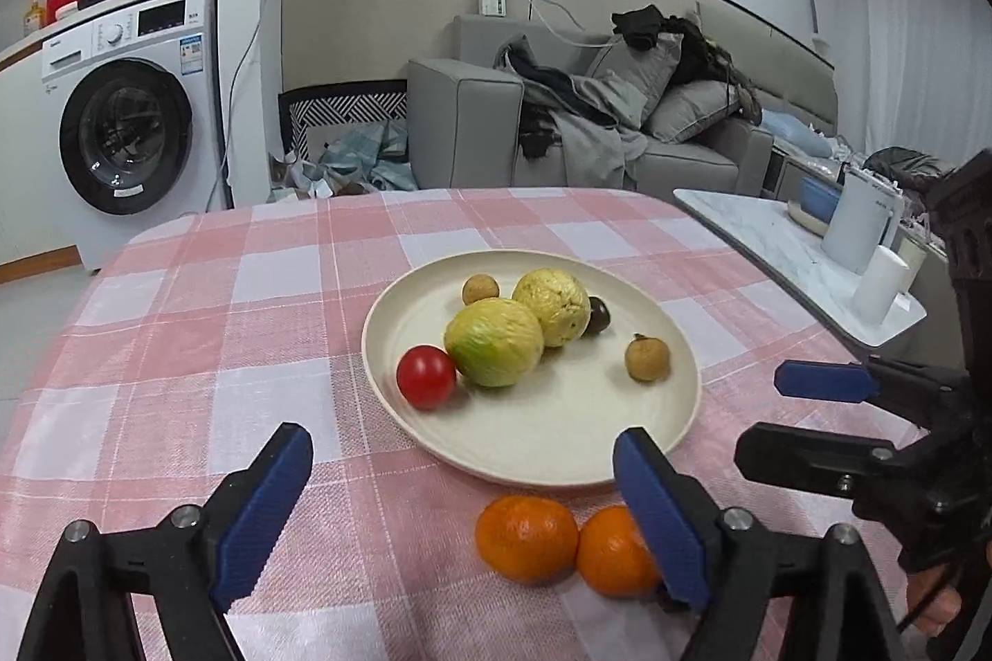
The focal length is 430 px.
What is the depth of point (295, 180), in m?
1.223
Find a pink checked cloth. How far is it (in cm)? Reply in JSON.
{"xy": [387, 648], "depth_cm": 12.1}
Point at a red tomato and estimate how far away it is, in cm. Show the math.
Position in the image: (425, 369)
Edge pixels: (406, 351), (445, 400)
Apparent span = sqrt((445 - 406)^2 + (400 - 351)^2) = 63 px
Physical span: about 3.1 cm
Distance = focal length * physical span / apparent span = 430 * 3.1 / 63 = 21.2 cm
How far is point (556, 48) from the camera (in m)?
1.451
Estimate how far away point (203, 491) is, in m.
0.164
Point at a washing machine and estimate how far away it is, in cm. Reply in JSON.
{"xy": [133, 151], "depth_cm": 99.1}
